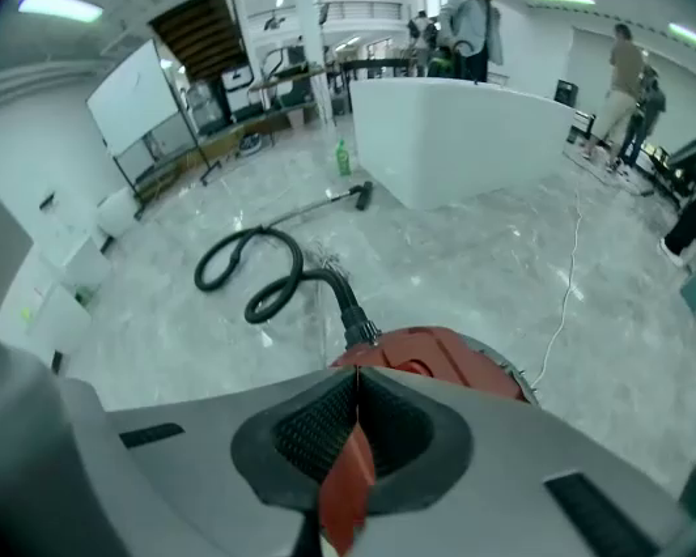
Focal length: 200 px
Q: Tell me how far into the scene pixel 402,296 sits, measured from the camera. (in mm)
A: Depth: 689 mm.
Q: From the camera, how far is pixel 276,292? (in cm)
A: About 78.6 cm.
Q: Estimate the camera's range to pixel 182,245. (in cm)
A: I'd say 116.3 cm.
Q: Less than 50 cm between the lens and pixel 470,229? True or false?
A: False.
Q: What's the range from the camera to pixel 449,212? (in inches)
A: It's roughly 35.6 in from the lens.
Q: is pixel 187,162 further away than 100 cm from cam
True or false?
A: True.
